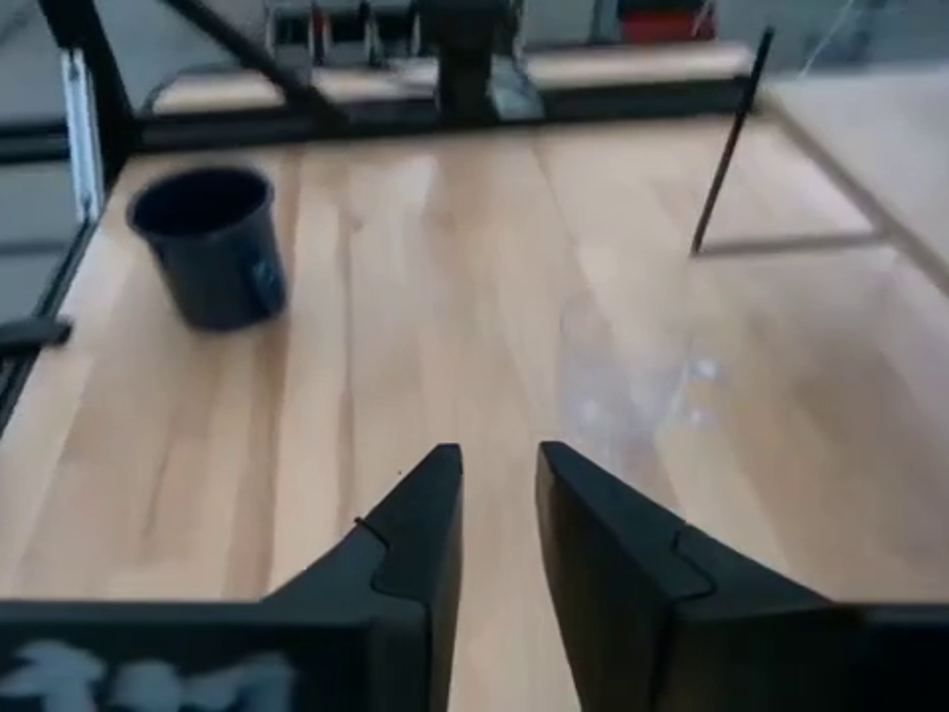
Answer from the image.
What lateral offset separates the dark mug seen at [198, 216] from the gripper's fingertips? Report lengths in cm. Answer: left by 19 cm
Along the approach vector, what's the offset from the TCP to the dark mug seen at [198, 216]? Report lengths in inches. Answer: 15 in
